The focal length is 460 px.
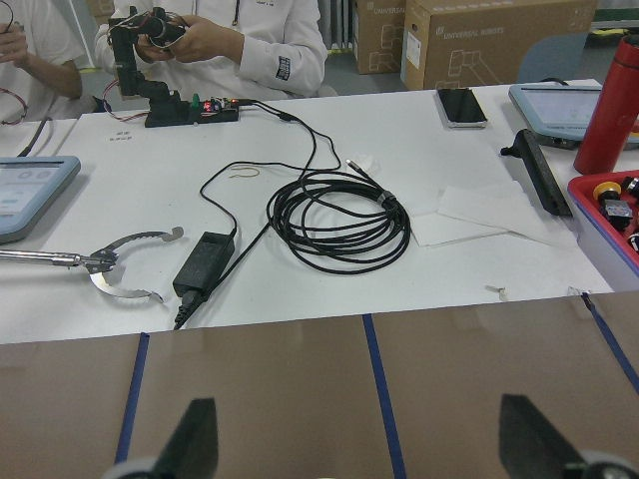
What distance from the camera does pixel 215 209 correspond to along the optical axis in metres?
0.767

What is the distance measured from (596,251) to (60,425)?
0.681 m

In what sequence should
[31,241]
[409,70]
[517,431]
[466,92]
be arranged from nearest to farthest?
[517,431] < [31,241] < [466,92] < [409,70]

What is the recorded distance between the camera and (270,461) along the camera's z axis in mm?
393

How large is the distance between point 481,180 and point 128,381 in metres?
0.624

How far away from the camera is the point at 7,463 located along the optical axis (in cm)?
39.8

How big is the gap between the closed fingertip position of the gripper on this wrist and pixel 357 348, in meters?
0.316

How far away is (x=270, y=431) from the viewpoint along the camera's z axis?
0.412m

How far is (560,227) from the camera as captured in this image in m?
0.698

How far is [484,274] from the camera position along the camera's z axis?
25.14 inches

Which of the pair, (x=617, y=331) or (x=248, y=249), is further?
(x=248, y=249)

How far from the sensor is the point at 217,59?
1.165 metres

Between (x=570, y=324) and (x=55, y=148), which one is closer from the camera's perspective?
(x=570, y=324)

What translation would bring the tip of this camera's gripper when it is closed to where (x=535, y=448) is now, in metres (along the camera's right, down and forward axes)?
(0.044, -0.003, -0.039)

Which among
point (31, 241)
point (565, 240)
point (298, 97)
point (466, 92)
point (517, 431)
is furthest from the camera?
point (298, 97)

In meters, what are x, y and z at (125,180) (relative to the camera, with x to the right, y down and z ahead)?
(-0.354, -0.107, 0.838)

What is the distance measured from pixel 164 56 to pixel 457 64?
1.833 meters

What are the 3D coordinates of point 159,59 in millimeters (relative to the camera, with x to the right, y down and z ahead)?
(-355, -394, 1014)

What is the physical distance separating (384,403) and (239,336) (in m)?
0.163

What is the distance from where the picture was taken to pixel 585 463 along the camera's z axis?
0.367 ft

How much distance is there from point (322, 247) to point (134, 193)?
0.365 metres

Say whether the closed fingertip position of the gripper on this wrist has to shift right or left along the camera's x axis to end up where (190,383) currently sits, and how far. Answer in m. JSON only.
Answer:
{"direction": "left", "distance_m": 0.139}

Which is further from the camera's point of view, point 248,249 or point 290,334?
point 248,249

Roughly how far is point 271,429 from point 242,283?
0.262 m

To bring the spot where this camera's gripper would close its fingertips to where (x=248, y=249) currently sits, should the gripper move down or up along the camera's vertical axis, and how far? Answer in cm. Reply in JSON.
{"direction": "up", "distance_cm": 4.2}

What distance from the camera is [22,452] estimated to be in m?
0.405

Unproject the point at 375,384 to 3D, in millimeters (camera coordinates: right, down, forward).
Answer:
(51, 138, 441)
